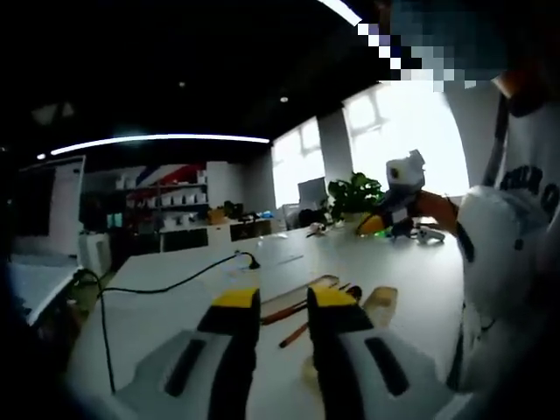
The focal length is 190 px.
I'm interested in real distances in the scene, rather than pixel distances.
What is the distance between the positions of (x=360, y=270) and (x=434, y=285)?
0.228 m

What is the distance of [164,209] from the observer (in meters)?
4.147

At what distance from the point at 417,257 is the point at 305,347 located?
0.479m

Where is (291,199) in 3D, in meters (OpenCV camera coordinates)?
(0.146, -0.192, 4.203)

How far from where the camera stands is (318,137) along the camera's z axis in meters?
3.407

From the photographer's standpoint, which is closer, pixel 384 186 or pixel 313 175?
pixel 384 186

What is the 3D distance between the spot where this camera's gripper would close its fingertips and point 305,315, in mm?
227

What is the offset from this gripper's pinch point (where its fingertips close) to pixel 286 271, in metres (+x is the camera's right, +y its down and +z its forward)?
(0.006, 0.146, 0.421)

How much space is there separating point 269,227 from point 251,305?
3.503 m

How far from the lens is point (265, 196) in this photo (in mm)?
5074

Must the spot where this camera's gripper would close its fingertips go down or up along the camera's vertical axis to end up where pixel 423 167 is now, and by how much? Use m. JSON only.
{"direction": "up", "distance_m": 0.127}

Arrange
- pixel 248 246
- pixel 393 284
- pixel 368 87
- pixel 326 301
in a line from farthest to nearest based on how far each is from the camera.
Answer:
pixel 368 87 → pixel 248 246 → pixel 393 284 → pixel 326 301

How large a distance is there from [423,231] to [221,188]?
531.9cm

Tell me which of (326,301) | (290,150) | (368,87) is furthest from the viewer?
(290,150)

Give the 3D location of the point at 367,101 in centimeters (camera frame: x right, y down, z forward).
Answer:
(134.6, -175.3, 243.6)

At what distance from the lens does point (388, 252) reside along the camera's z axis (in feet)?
1.909

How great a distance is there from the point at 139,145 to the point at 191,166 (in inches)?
70.35

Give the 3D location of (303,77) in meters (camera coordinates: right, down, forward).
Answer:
(0.289, -2.131, 2.425)

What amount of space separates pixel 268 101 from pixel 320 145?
1.348 m

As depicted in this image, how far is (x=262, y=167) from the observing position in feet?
16.798

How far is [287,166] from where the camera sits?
4254mm

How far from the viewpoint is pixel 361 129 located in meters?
2.612

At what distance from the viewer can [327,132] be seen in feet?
10.428

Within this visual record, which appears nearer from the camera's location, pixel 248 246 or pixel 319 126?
pixel 248 246

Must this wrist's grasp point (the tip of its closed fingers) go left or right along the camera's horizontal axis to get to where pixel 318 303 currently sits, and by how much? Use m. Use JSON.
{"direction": "right", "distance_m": 0.020}

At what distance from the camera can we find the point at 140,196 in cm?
376.6
